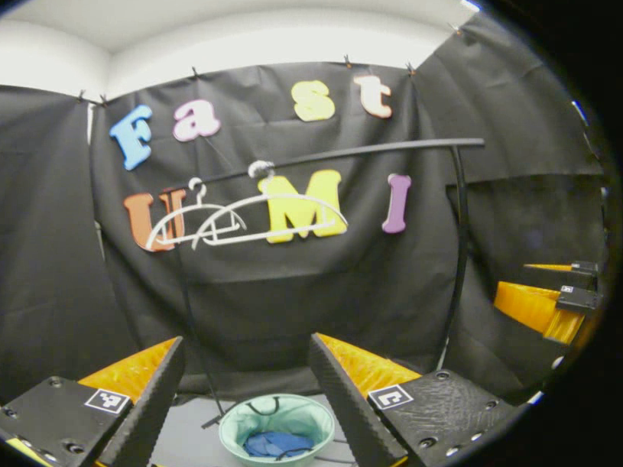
3D distance between the spot at pixel (x=133, y=105) and the spot at pixel (x=244, y=134):
63.6 centimeters.
direct distance the spot at pixel (x=321, y=170)–the spot at pixel (x=185, y=179):
58.4 centimeters.
the spot at pixel (x=112, y=140) distance from the spot at pixel (x=212, y=275):
93.0 centimeters.
sensor-to-spot at pixel (x=244, y=134) distance:
93.3 centimeters.
the spot at pixel (x=306, y=264) distance from lens:
102.8 centimeters.
